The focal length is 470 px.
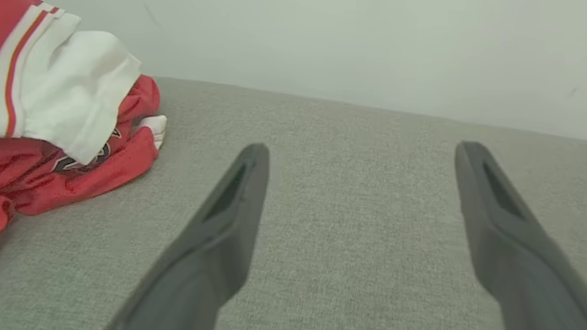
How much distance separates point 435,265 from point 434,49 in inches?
15.69

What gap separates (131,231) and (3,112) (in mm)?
100

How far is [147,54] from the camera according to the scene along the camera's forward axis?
67.6cm

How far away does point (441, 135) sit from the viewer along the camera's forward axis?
419 millimetres

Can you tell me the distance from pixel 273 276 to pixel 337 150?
0.146m

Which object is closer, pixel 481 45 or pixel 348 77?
pixel 481 45

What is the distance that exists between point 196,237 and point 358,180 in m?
0.264

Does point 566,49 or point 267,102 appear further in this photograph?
point 566,49

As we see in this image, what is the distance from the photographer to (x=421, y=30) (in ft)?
1.907

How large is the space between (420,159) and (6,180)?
0.288 meters

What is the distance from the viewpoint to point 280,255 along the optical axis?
0.913 ft

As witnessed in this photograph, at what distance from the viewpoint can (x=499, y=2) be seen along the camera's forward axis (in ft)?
1.787

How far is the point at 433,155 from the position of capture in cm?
38.2

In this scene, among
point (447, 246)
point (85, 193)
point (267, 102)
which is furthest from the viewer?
point (267, 102)

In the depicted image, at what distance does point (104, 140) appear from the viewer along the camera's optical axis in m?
0.323

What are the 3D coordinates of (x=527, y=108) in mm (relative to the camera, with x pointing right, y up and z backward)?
(327, 79, -602)

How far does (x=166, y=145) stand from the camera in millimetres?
379

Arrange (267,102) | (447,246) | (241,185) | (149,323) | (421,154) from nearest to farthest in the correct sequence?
1. (149,323)
2. (241,185)
3. (447,246)
4. (421,154)
5. (267,102)

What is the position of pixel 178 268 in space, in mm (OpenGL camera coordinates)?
(-19, -17, -81)

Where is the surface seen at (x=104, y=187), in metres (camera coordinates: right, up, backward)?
(-0.125, -0.015, -0.325)

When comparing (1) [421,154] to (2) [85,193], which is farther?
(1) [421,154]

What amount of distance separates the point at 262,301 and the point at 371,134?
208mm

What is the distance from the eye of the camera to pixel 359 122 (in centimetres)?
43.3
